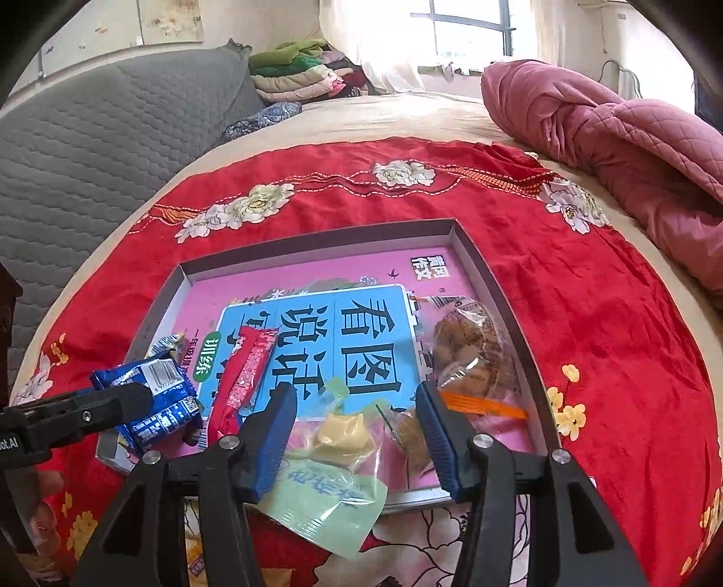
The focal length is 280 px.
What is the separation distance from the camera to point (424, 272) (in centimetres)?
23.9

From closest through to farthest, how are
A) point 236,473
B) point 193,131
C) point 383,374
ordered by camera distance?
point 236,473
point 383,374
point 193,131

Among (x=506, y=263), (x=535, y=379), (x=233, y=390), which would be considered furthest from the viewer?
(x=506, y=263)

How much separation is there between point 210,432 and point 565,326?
26.8 centimetres

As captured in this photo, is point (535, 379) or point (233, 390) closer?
point (535, 379)

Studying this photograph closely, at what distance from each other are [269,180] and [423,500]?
1.604 ft

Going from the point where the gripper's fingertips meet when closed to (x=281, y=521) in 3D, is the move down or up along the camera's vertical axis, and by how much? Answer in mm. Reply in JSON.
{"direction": "down", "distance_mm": 49}

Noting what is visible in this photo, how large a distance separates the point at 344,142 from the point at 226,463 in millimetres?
607

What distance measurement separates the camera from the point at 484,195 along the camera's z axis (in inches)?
12.10

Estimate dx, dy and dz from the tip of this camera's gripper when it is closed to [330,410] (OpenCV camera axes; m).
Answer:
(-0.018, 0.022, 0.037)

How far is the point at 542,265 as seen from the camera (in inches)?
8.95

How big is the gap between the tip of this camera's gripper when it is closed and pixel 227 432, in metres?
0.085

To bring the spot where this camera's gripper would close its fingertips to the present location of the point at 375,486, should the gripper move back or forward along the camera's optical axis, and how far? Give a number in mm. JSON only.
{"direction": "back", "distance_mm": 26}

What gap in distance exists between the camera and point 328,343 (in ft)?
0.660

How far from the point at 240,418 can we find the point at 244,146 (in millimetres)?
856

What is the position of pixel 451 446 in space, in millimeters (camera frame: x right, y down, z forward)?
(29, 40, 76)

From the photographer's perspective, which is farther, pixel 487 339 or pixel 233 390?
pixel 233 390

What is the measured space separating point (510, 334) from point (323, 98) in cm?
179.1

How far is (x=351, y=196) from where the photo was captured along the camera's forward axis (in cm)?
33.5

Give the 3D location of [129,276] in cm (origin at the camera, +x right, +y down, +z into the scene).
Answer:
(-34.1, -5.9, 30.7)

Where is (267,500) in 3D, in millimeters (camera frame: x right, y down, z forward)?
(-40, 81, 97)

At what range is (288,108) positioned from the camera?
1030 mm

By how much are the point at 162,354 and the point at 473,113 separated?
111.5cm

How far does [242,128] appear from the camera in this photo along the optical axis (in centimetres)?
88.9

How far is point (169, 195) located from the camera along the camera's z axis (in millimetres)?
490

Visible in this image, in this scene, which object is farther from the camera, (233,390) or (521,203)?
(521,203)

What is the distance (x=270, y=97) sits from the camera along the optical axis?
4.121ft
